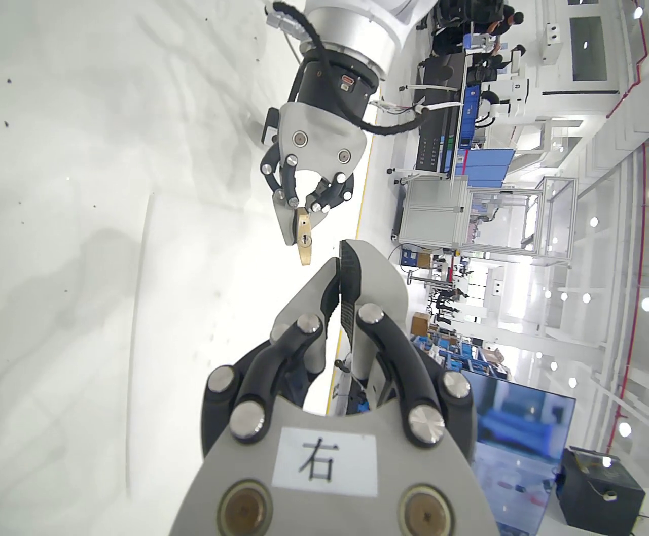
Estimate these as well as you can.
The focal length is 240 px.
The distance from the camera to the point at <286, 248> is 0.347 meters.
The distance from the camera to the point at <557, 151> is 5.078 meters.
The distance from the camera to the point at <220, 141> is 0.242 meters.
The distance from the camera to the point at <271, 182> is 0.206 meters.
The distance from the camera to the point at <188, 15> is 0.194 meters.
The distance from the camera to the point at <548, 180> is 2.533 meters.
